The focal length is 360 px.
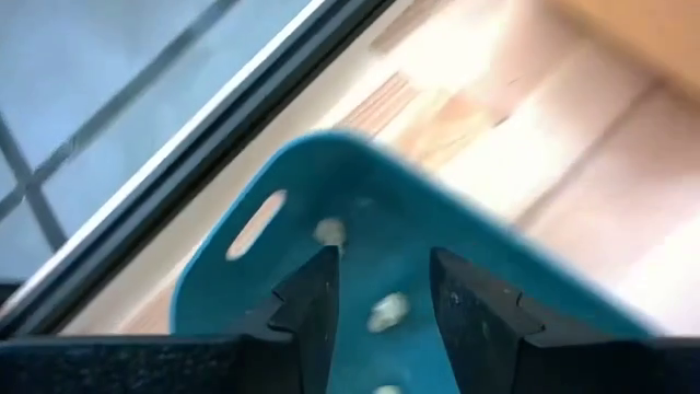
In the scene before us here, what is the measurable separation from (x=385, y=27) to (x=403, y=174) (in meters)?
0.12

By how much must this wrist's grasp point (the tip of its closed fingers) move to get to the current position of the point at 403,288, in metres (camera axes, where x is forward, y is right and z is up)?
(0.057, 0.013, -0.022)

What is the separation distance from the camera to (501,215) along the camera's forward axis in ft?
0.56

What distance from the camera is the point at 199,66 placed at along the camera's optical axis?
1.29 m

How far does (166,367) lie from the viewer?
0.04 meters

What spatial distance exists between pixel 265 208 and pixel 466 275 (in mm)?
98

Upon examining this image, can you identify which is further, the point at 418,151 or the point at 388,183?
the point at 418,151

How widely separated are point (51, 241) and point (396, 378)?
1545 mm

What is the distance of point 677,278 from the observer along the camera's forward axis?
149 millimetres

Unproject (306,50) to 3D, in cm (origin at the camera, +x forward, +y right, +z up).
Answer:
(19.2, -2.5, 8.1)

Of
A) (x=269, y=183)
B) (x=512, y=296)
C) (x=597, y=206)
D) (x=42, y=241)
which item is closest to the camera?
(x=512, y=296)

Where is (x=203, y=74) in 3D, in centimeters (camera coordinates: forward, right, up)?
(127.4, -53.9, 45.3)

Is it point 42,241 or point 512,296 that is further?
point 42,241

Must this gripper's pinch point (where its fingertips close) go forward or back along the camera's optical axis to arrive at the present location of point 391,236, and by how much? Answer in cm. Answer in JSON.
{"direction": "forward", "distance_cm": 6.3}

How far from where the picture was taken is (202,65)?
4.215ft

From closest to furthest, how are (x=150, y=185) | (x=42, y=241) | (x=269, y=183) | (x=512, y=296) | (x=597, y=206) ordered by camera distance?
1. (x=512, y=296)
2. (x=269, y=183)
3. (x=597, y=206)
4. (x=150, y=185)
5. (x=42, y=241)

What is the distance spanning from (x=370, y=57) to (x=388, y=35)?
0.02m

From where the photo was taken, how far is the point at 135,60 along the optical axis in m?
1.36

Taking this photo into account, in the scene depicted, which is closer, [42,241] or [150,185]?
[150,185]

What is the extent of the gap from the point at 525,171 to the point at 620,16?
78 mm

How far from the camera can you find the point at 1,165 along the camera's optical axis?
1380mm

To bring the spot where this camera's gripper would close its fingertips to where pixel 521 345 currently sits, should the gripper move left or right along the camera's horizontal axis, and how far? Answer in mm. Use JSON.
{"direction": "right", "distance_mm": 18}

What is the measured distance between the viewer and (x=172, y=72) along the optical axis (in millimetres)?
1309

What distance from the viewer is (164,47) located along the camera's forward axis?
1.35m

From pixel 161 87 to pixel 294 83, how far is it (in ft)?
4.41

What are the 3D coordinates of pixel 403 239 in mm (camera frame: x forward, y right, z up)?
(171, 24, -19)

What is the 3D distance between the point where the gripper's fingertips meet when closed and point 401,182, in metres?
0.03
